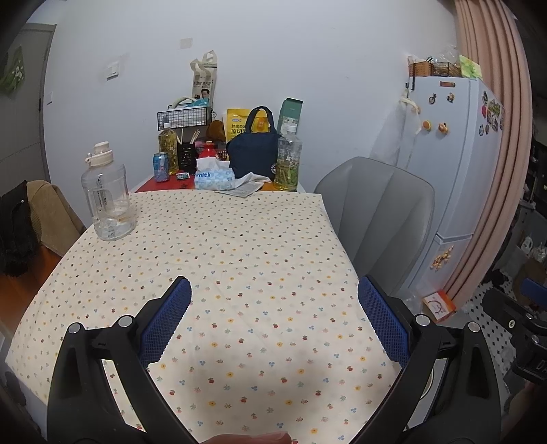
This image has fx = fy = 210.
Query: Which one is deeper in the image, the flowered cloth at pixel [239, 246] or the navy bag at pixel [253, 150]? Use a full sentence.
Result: Between the flowered cloth at pixel [239, 246] and the navy bag at pixel [253, 150], the one that lies farther from the camera is the navy bag.
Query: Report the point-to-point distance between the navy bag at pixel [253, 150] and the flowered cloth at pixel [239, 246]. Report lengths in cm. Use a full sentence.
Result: The direct distance between the navy bag at pixel [253, 150] and the flowered cloth at pixel [239, 246] works out to 44.7cm.
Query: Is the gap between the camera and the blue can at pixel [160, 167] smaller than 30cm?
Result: no
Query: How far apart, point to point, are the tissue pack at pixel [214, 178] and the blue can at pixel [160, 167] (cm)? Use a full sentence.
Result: The distance from the tissue pack at pixel [214, 178] to the blue can at pixel [160, 167] is 26.0cm.
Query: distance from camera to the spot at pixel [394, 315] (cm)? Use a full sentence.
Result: Relative to the camera, the spot at pixel [394, 315] sits at a depth of 7.1cm.
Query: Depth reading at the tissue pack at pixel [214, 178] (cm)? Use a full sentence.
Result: The camera sees the tissue pack at pixel [214, 178] at a depth of 67.9cm.
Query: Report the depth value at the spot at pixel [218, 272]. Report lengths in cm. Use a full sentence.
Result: From the lens, the spot at pixel [218, 272] is about 36.8cm away.
